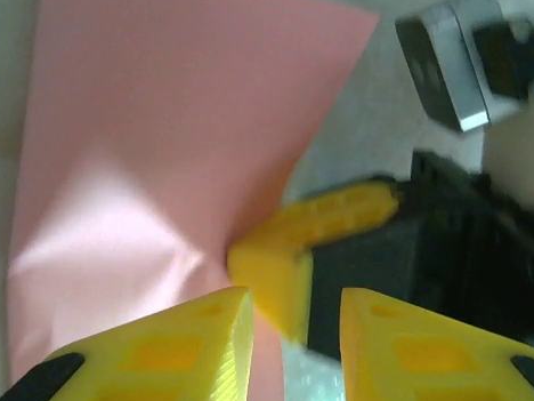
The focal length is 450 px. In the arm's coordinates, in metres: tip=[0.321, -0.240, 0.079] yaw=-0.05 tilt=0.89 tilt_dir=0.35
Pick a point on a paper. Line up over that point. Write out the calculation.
Paper: pixel (163, 130)
Going straight down, the gripper lands at: (136, 235)
Gap right in the image ≈ 0.010 m
Gap up in the image ≈ 0.032 m
Image right, in the arm's axes = (cos(yaw), sin(yaw)) = (cos(-0.05), sin(-0.05)) = (0.999, -0.050)
Image up, in the arm's axes = (-sin(yaw), cos(yaw)) = (0.050, 0.999)
Move = gap right × image right + gap up × image up = 0.010 × (0.999, -0.050) + 0.032 × (0.050, 0.999) = (0.012, 0.031) m
New position = tip + move = (0.321, -0.240) + (0.012, 0.031) = (0.333, -0.209) m
Length of the move = √(0.012² + 0.031²) = 0.033 m
Lined up before moving (within 0.02 m)? 0.033 ≥ 0.02, so no
